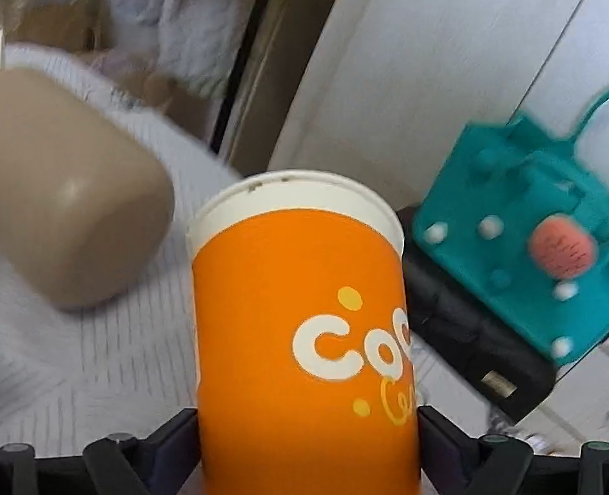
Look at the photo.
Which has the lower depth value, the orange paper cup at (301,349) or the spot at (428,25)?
the orange paper cup at (301,349)
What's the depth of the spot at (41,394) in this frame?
15.7 centimeters
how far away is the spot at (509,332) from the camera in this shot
58.9 centimeters
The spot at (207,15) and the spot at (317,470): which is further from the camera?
the spot at (207,15)
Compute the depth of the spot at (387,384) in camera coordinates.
11.5 centimeters
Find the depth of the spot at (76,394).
16.3 centimeters
